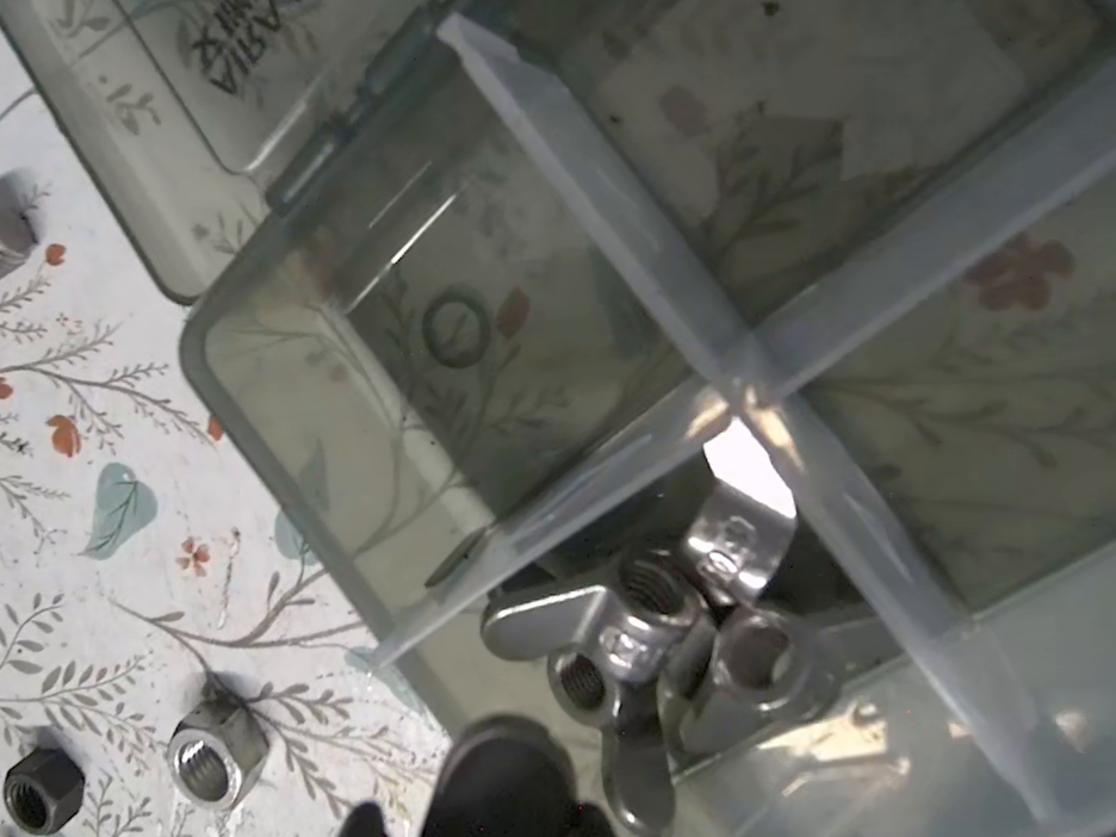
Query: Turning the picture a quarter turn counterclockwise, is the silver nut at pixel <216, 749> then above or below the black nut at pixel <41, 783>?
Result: above
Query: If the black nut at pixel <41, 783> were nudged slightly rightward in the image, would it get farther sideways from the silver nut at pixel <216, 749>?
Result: no
